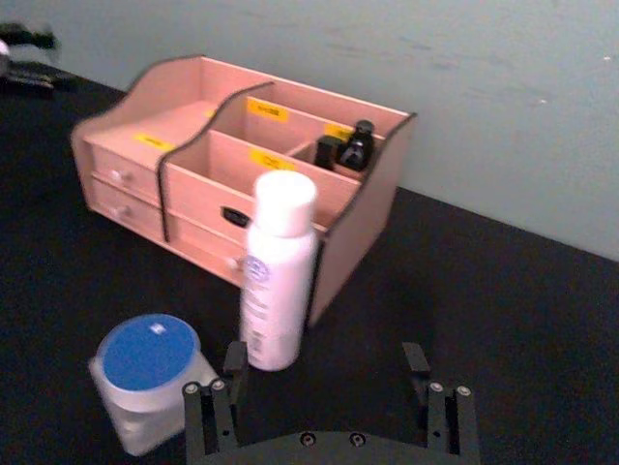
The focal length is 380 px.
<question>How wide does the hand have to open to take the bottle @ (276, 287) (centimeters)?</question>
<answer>4.4 centimeters, roughly.</answer>
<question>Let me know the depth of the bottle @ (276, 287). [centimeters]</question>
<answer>Approximately 23.1 centimeters.</answer>
